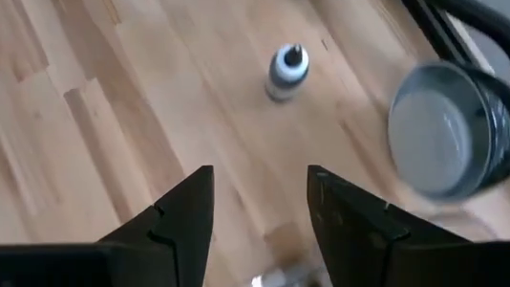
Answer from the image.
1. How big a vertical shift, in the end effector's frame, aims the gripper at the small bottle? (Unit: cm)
Up by 1.0 cm
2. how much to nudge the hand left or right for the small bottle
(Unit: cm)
Right by 3.6 cm
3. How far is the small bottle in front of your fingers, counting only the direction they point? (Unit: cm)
16.5 cm
